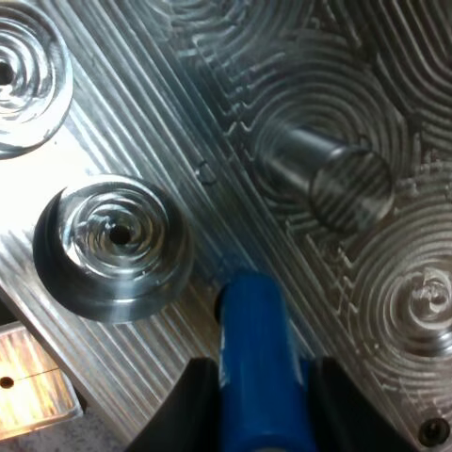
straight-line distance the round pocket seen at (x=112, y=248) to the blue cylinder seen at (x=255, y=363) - 7 centimeters
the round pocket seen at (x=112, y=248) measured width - 4 centimeters
